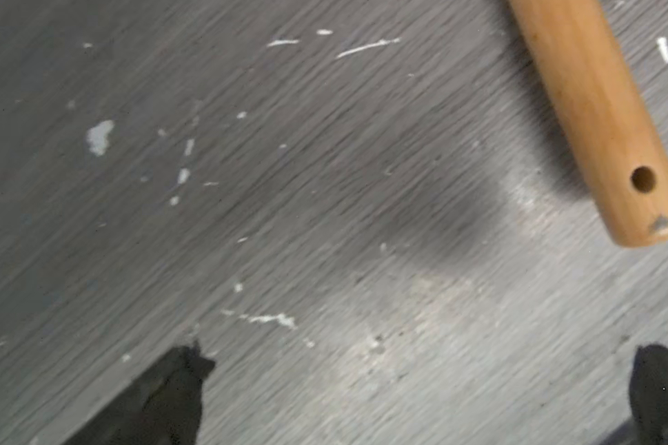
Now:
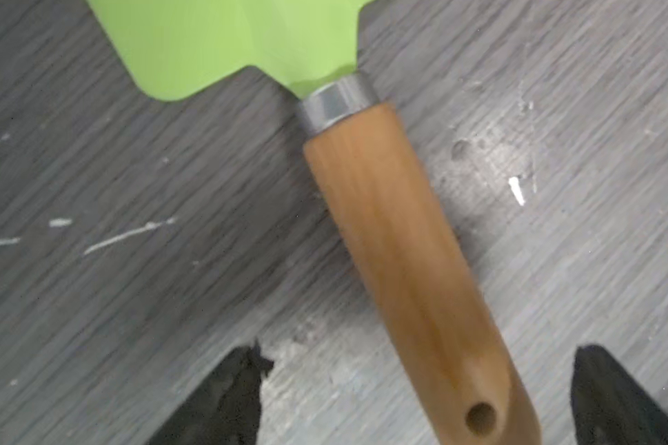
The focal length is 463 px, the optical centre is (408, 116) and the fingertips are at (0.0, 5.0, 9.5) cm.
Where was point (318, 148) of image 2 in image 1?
out of view
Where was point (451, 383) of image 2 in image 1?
[620, 149]
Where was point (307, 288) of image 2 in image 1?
[487, 109]
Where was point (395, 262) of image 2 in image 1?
[578, 50]
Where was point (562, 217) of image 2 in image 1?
out of view
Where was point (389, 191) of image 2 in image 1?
[575, 0]
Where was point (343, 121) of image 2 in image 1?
out of view
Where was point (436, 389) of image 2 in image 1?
[606, 153]
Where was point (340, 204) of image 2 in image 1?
[535, 11]
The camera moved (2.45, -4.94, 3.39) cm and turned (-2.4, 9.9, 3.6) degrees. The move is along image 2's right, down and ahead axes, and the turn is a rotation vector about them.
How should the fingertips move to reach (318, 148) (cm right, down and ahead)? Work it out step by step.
Match in image 1: out of view, so can't triangulate
Depth by eye ≈ 9.3 cm
Right of the camera = (x - centre x) · depth / focal length = (318 - 408) · 9.3 / 463 = -1.8 cm
Down from the camera = (y - centre y) · depth / focal length = (148 - 116) · 9.3 / 463 = 0.6 cm
From the fingertips = (right, down, depth) - fingertips = (-1.8, 0.6, 9.3) - (0.0, 5.0, 9.5) = (-1.8, -4.4, -0.2) cm
Between the fingers? no
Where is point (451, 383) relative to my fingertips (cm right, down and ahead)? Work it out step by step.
Match in image 1: (620, 149)
Lens distortion: small
Corrected for the turn = (620, 149) rotated by (2.4, -9.9, -3.6) degrees = (530, 118)
Parallax in y = 118 - 383 = -265 px
Pixels from centre = 118 - 116 = 2 px
Depth = (focal length · move down - pixels from centre · move ahead) / parallax = (463 · (-4.94) - 2 · 3.39) / (-265) = (-2287.22 - 6.78) / (-265) = -2294 / (-265) = 8.7 cm
Right of the camera ≈ 0.8 cm
Down from the camera ≈ 4.7 cm
From the fingertips = (right, down, depth) - fingertips = (0.8, 4.7, 8.7) - (0.0, 5.0, 9.5) = (0.8, -0.3, -0.8) cm
Between the fingers? yes
